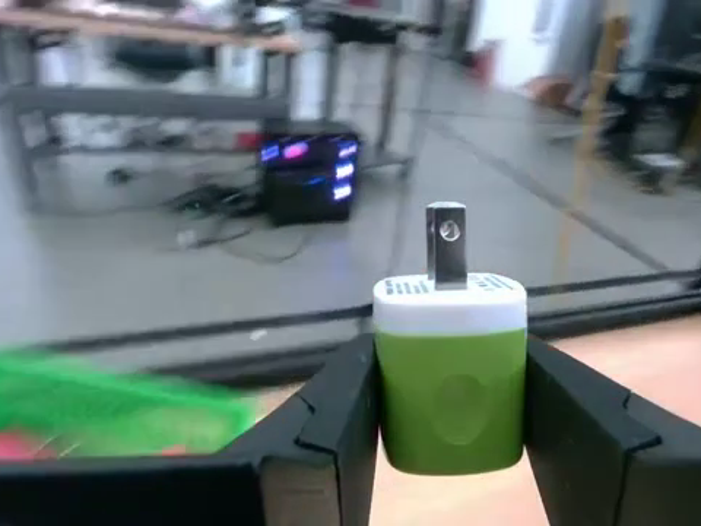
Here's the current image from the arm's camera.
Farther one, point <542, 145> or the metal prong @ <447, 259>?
Point <542, 145>
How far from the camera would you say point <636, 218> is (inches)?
121.5 in
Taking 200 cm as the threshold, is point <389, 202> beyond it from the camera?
Yes
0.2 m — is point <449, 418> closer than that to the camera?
Yes
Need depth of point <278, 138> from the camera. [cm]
229.3 cm
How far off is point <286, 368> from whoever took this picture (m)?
0.329 m
